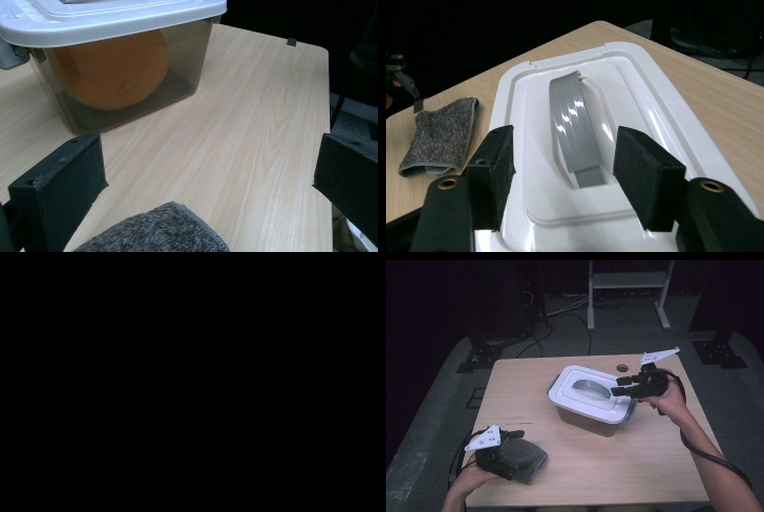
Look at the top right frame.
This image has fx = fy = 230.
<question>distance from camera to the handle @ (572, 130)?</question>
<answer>6.5 in</answer>
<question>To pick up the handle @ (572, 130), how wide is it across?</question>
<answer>1.0 in</answer>
